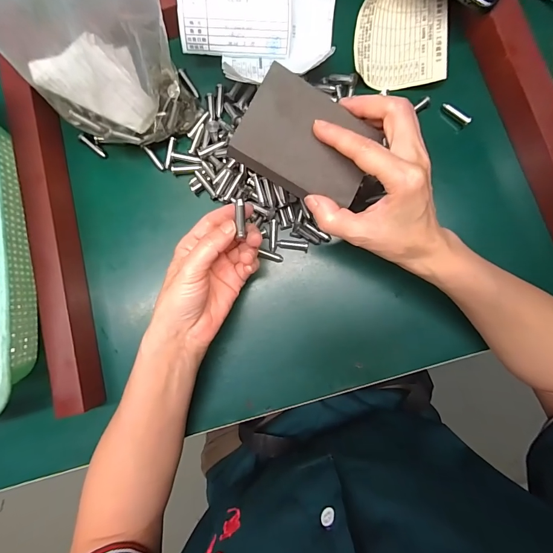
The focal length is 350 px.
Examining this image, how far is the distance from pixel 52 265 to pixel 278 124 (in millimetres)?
235

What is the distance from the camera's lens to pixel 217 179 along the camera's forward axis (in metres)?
0.330

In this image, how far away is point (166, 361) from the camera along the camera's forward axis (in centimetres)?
28.0

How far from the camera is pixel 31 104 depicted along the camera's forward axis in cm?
32.1

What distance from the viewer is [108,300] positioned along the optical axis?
34.6cm

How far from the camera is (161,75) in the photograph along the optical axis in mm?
308

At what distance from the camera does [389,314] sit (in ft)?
1.115

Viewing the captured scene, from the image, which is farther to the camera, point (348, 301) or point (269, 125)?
point (348, 301)

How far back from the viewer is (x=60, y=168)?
13.57 inches

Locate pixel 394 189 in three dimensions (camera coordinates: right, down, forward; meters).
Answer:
(0.079, -0.058, 0.233)

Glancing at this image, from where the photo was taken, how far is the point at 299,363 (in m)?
0.335

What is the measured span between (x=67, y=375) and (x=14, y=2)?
274mm

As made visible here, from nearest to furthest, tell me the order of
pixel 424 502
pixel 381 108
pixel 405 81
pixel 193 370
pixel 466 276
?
pixel 424 502
pixel 381 108
pixel 466 276
pixel 193 370
pixel 405 81

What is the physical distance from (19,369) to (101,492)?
13.0 cm

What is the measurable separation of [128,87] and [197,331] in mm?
207

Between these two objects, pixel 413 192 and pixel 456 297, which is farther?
pixel 456 297

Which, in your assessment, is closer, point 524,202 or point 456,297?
point 456,297

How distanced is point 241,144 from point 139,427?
23.7cm

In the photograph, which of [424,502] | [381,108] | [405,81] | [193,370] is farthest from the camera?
[405,81]

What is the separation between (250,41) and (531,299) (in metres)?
0.331

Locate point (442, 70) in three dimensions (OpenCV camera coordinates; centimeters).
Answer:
(15.6, -19.3, 32.6)

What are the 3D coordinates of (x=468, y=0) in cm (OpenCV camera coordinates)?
(16.7, -24.0, 30.3)

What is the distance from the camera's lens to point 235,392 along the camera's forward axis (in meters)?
0.334
